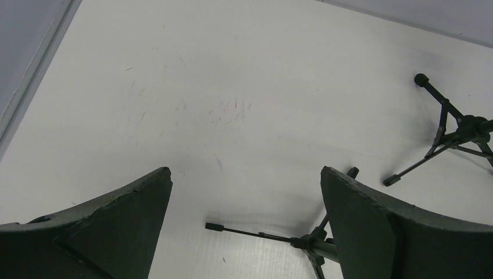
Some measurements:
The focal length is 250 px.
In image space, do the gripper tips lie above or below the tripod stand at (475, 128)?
below

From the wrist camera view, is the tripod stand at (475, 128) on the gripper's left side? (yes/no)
no

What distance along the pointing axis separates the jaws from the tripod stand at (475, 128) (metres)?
0.134 m

